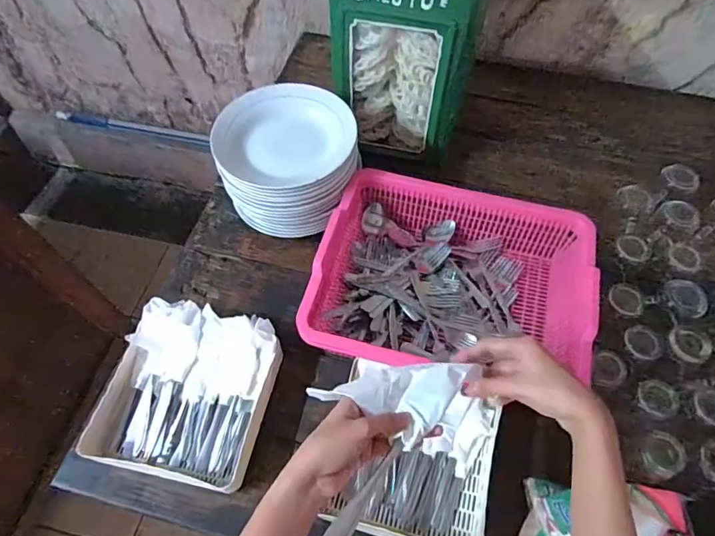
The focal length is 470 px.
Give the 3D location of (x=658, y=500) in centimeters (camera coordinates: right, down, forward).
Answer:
(36.9, 28.5, 57.0)

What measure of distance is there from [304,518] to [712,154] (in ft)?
3.715

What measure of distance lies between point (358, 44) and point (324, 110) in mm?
128

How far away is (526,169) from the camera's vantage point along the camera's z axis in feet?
3.017

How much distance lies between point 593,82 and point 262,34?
2.800 ft

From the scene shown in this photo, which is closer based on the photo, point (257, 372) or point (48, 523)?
point (257, 372)

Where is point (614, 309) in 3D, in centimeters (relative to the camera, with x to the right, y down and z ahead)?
(37.8, 6.2, 68.4)

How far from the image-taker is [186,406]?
0.672m

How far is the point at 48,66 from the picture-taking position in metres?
1.572

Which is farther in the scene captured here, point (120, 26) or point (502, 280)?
point (120, 26)

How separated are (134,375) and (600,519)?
60.7cm

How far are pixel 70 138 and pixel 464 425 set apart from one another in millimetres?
1744

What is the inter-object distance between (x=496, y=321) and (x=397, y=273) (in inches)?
6.81

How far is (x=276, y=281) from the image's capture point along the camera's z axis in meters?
0.812

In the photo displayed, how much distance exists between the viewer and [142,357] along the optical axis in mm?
697

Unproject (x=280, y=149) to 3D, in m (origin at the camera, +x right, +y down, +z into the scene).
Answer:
(-0.122, -0.190, 0.756)

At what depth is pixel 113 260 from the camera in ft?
5.677

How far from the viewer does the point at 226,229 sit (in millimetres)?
854

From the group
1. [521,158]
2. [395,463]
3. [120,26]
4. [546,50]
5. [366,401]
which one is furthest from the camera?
[120,26]

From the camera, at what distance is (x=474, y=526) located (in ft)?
1.975

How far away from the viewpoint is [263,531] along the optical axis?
37.2 centimetres

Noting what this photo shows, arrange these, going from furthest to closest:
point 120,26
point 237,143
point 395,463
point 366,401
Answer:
point 120,26 > point 237,143 > point 395,463 > point 366,401

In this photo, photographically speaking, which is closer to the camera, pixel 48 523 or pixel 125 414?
pixel 125 414
